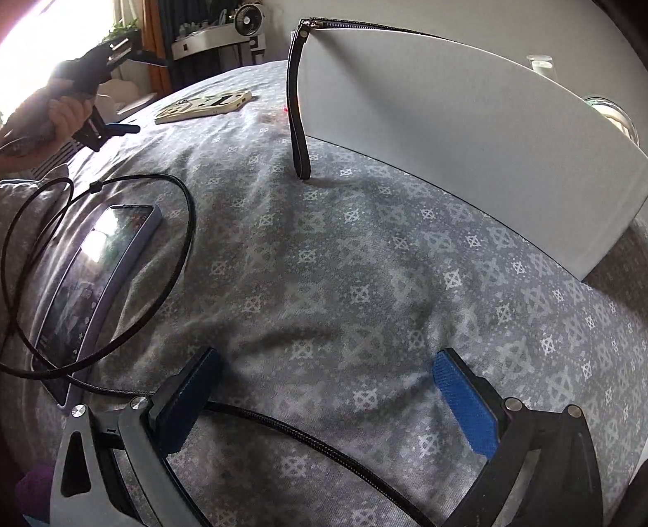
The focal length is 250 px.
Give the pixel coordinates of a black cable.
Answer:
(165, 295)

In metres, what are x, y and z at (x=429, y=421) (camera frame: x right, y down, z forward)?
(0.043, 0.062, 0.081)

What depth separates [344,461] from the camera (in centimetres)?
7.4

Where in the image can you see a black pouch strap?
(297,112)

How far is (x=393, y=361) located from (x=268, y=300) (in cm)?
6.3

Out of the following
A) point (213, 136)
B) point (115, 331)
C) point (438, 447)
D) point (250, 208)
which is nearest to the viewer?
point (438, 447)

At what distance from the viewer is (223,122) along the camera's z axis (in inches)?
9.92

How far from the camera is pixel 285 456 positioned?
0.076 m

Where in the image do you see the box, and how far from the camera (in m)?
(448, 120), 0.134 m

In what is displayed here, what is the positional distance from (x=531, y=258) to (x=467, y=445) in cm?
12.5

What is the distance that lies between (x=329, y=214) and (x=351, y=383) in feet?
0.312

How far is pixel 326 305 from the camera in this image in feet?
0.377

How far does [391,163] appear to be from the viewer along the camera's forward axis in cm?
19.2

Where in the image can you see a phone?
(89, 277)

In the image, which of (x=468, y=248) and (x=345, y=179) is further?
(x=345, y=179)

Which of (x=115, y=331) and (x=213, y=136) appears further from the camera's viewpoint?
(x=213, y=136)

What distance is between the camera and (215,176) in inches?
6.97

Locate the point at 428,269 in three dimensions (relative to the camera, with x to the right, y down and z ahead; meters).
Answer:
(0.054, 0.003, 0.125)

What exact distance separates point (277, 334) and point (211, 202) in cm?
10.5

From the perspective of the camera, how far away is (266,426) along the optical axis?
0.083 metres

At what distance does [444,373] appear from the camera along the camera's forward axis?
8.5cm
